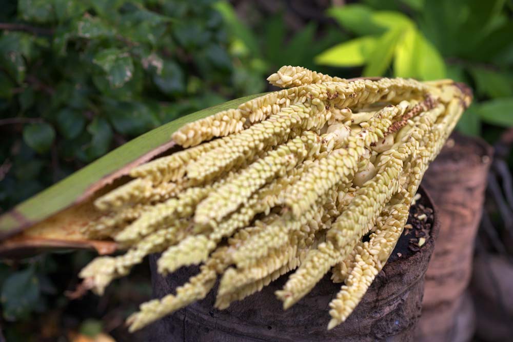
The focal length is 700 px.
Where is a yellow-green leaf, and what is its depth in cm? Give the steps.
Position in the image: (348, 53)
Edges: (316, 62), (376, 43)
Size in the image = sqrt((376 - 316)^2 + (62 - 43)^2) = 63 px
Actual size: about 9.0 cm
Distance = focal length * actual size / size in the image = 700 * 9.0 / 63 = 100.0 cm
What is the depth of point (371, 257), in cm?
50.2
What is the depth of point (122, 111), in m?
0.693
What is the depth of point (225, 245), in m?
0.485
